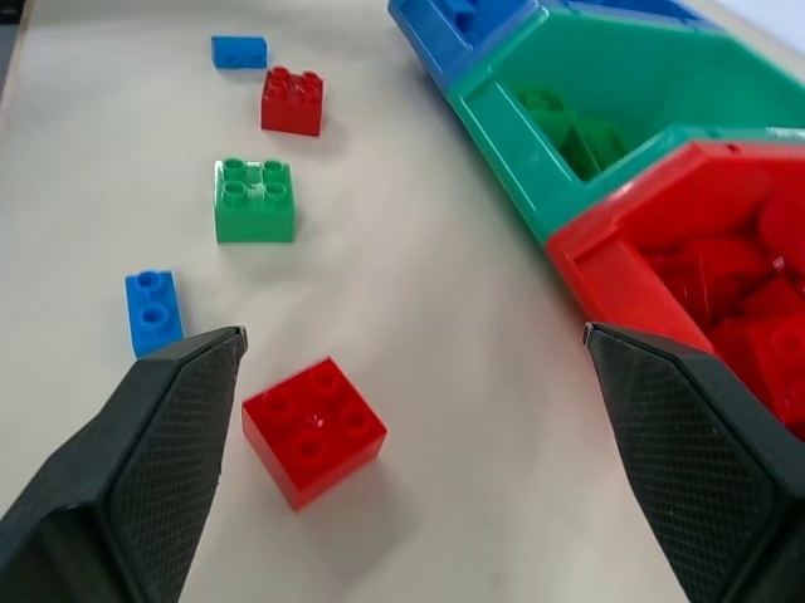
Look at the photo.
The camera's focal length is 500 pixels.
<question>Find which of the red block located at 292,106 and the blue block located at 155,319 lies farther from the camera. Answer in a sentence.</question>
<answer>The red block is further.</answer>
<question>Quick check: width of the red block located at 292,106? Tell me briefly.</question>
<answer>Maybe 0.031 meters.</answer>
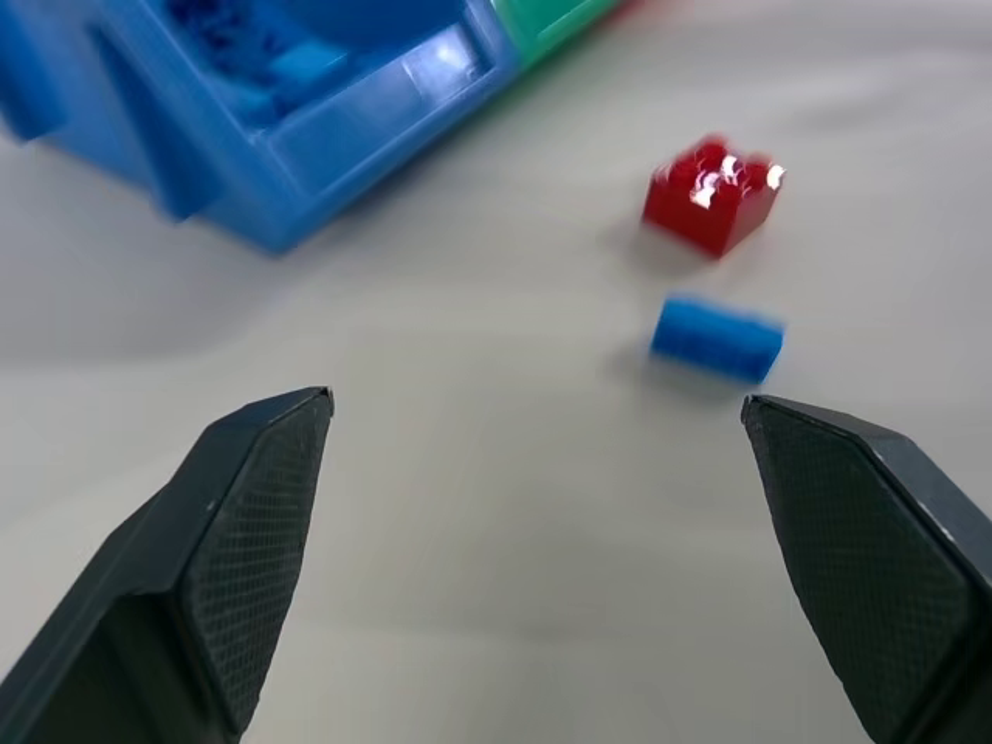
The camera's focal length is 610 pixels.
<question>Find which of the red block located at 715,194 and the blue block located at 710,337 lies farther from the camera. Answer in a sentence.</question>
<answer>The red block is further.</answer>
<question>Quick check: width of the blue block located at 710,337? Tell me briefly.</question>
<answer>Maybe 0.016 meters.</answer>
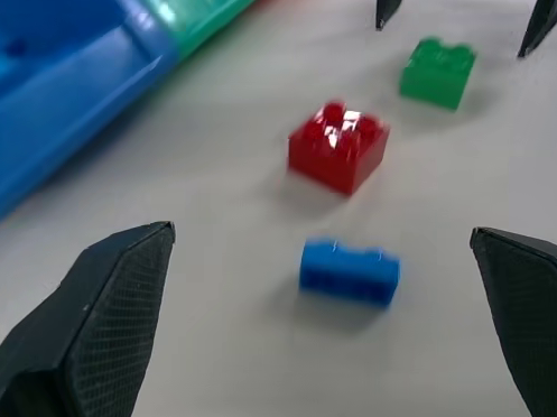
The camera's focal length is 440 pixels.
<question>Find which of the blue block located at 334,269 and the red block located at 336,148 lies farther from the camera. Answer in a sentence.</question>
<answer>The red block is further.</answer>
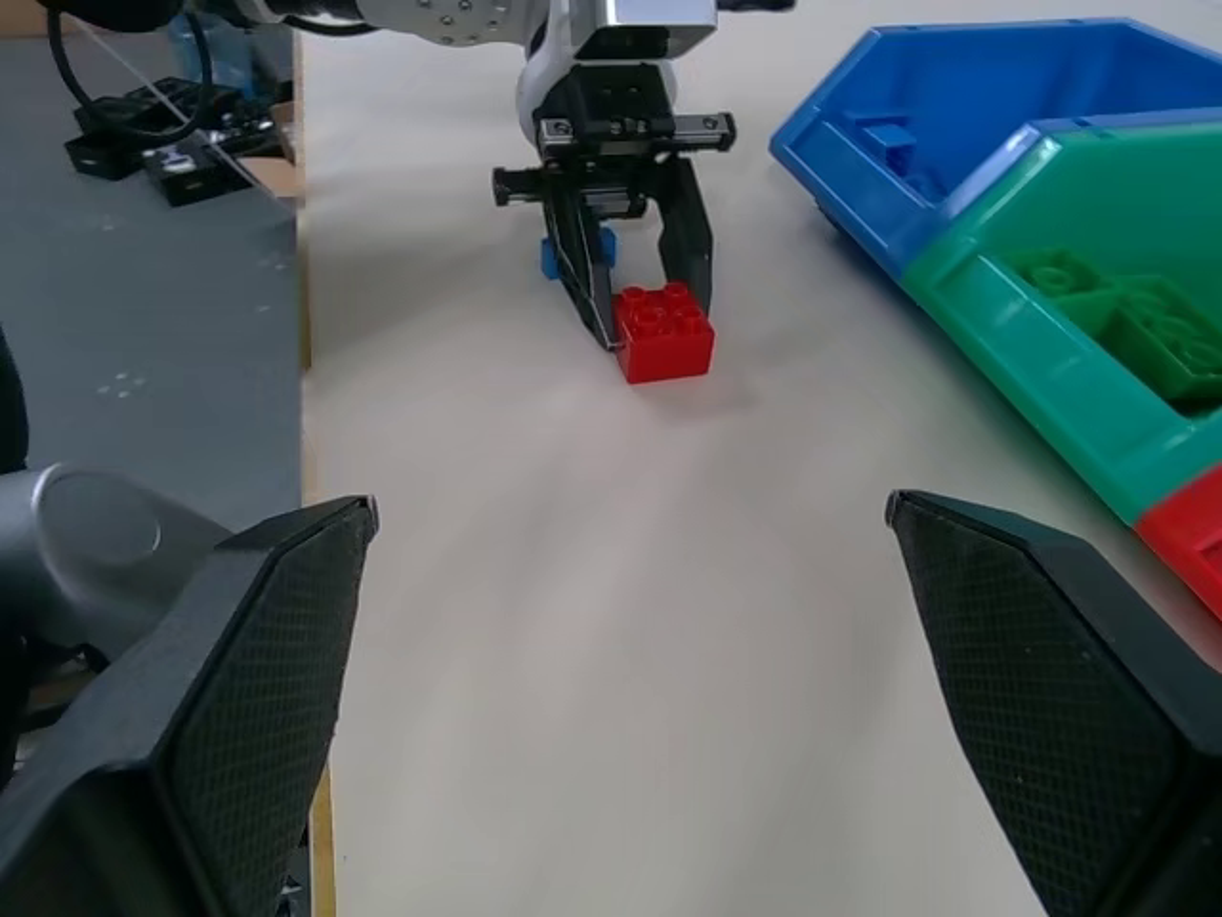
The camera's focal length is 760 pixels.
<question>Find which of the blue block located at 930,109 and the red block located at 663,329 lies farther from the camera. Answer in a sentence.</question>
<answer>The blue block is further.</answer>
